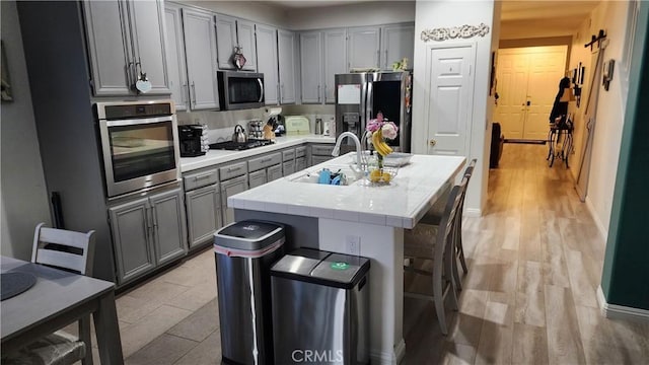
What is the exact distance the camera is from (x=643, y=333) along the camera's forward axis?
2531 millimetres

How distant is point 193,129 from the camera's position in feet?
13.2

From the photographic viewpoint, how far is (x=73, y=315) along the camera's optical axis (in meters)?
1.60

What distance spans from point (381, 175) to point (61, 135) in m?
2.21

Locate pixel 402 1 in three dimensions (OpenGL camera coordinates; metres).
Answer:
(0.95, 2.21, -5.15)

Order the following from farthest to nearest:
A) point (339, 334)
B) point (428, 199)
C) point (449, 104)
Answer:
point (449, 104)
point (428, 199)
point (339, 334)

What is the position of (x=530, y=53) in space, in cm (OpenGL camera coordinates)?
(534, 334, -1090)

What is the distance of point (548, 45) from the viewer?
9.68m

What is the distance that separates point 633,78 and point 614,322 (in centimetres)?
152

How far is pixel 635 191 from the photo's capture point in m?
2.51

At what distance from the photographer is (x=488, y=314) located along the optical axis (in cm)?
279

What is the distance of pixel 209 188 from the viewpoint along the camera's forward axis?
12.6ft

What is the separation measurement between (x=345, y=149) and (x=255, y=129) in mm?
1151

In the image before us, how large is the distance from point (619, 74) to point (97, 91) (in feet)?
15.0

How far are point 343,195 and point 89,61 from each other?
6.08ft

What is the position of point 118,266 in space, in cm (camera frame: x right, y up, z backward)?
(-147, -60, -300)

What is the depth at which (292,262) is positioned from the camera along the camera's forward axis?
6.91 ft

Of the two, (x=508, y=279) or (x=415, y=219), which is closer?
(x=415, y=219)

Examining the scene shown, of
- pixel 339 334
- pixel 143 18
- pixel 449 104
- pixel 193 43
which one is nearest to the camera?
pixel 339 334

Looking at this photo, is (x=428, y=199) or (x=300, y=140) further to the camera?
(x=300, y=140)

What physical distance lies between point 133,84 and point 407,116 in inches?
117

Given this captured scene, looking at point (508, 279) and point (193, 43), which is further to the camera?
point (193, 43)

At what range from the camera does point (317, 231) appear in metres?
2.28
